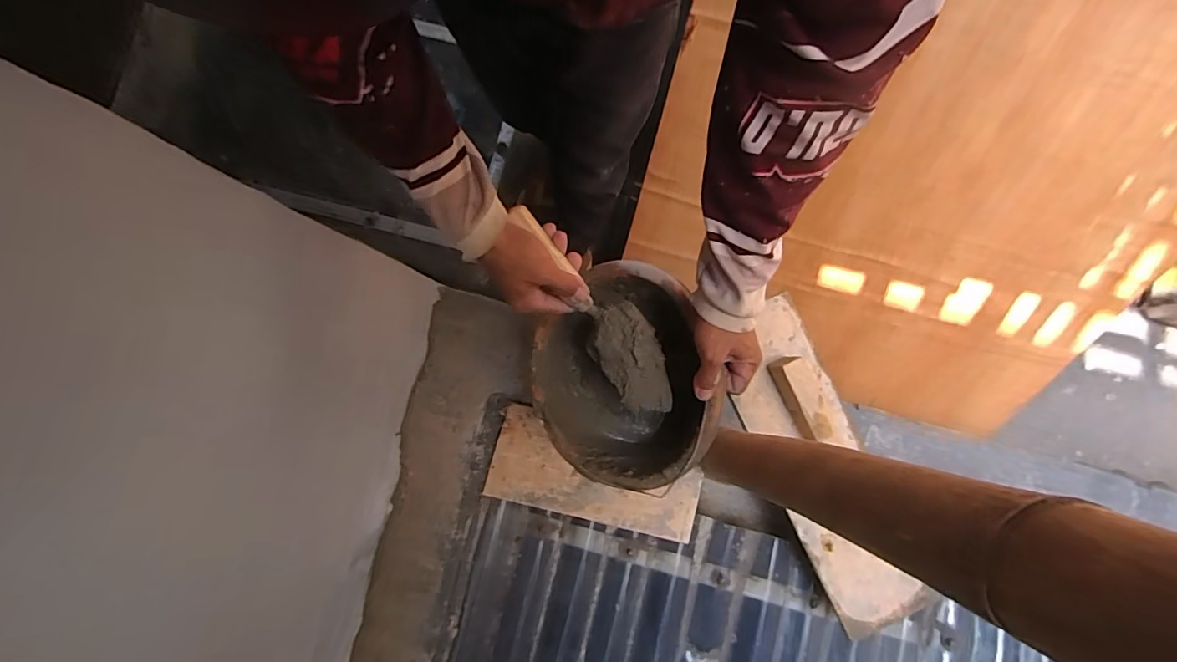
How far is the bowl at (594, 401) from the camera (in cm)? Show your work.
Edges: (628, 259), (628, 490)
Real span ≈ 28.0 cm
Span in pixels = 490 - 259 = 231 px
Focal length ≈ 510 px
Distance = focal length · real span / span in pixels = 510 · 28.0 / 231 = 61.8 cm
